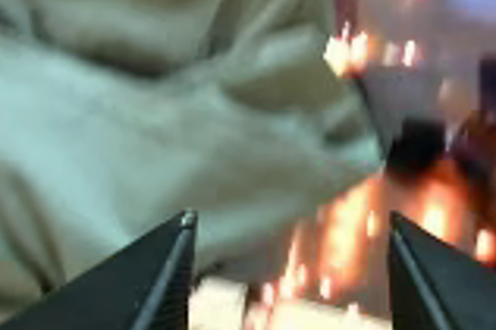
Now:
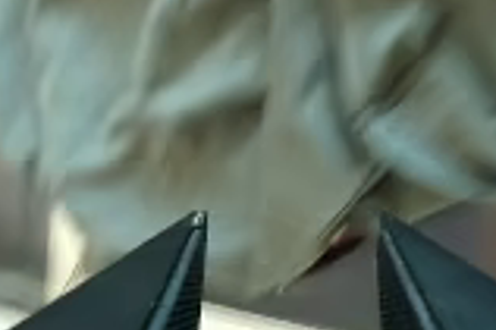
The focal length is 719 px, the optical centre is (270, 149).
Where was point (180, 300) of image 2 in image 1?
on the gripper
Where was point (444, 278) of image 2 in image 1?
on the gripper
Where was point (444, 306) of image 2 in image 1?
on the gripper
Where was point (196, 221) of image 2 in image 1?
on the gripper
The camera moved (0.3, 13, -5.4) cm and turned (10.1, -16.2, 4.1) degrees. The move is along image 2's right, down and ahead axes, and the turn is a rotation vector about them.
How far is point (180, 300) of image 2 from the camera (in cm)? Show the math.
In image 1: it moves with the camera, so can't triangulate
Estimated depth ≈ 13.8 cm
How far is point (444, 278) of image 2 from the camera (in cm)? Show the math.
In image 1: it moves with the camera, so can't triangulate
Estimated depth ≈ 12.8 cm
